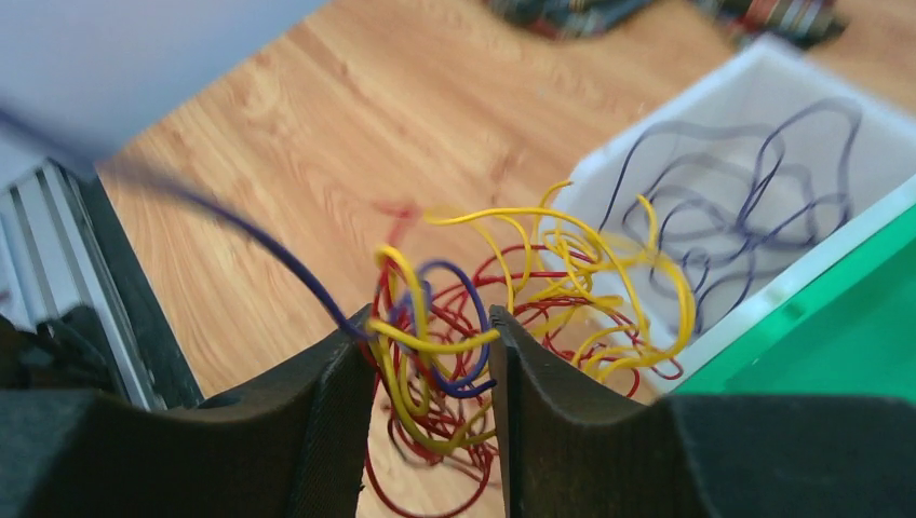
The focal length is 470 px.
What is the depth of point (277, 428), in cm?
6.1
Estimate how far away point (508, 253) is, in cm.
33.4
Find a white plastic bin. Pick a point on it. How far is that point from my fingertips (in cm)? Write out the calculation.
Where the fingertips would meet: at (435, 317), depth: about 14.9 cm
White plastic bin: at (768, 85), depth: about 27.6 cm
Forward = object depth - fingertip depth = 27.6 - 14.9 = 12.7 cm
Right of the fingertips: about 19.5 cm
Down from the fingertips: about -12.2 cm
Distance = sqrt(forward^2 + right^2 + down^2) = sqrt(12.7^2 + 19.5^2 + (-12.2)^2) = 26.3 cm
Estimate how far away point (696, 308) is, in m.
0.28
